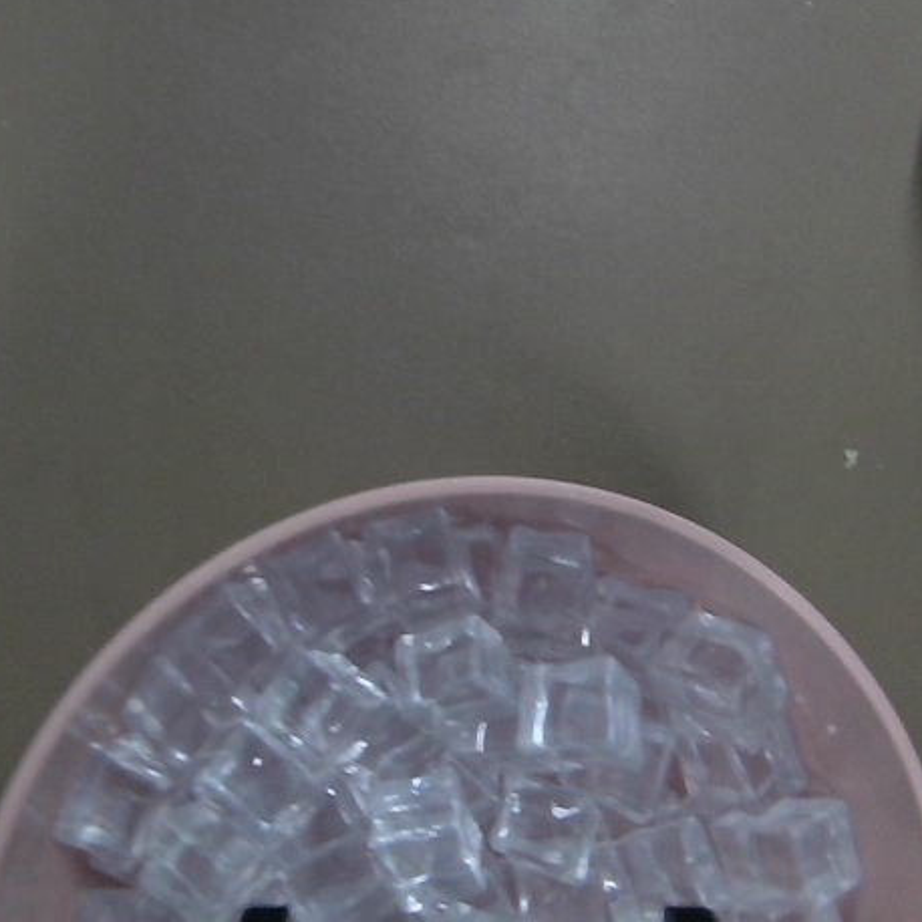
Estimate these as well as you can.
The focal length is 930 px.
Need depth of the ice located at (x=578, y=709) from the camera. Give it in cm. Digits only.

22.1

Hey, how wide's the ice located at (x=578, y=709) in cm? Digits only.

2.8

